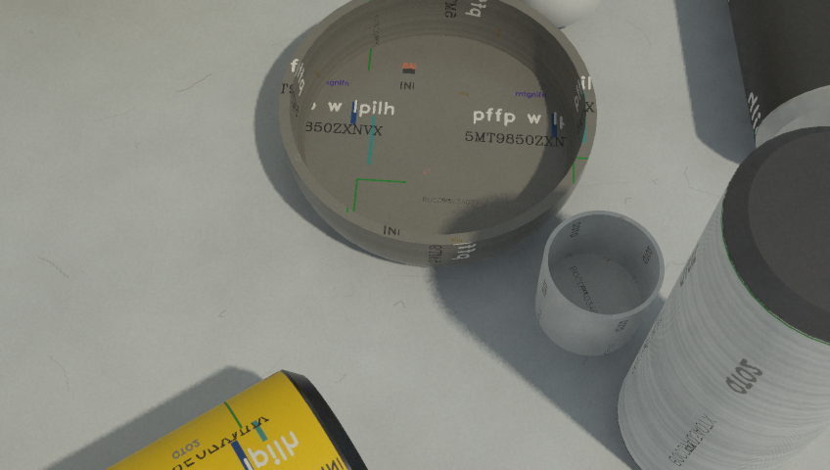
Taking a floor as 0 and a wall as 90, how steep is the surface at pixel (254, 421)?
Approx. 28°
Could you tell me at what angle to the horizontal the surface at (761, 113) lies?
Approx. 81°
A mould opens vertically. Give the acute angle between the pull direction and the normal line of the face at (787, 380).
Approx. 90°
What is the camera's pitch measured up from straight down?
Approx. 28°
